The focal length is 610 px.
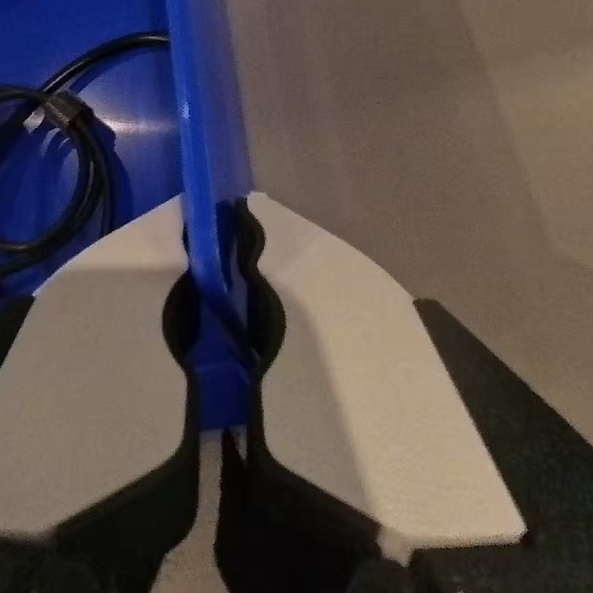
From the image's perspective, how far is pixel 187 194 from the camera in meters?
0.104

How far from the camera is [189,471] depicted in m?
0.074

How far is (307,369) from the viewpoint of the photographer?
85 mm

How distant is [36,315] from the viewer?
3.46 inches

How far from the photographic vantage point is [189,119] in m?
0.109

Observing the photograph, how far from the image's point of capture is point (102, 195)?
0.216 meters

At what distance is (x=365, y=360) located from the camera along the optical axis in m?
0.088

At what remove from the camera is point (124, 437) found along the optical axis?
0.240 feet

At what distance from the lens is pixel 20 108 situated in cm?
23.5

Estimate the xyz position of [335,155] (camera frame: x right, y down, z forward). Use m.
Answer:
(0.012, -0.050, 0.209)
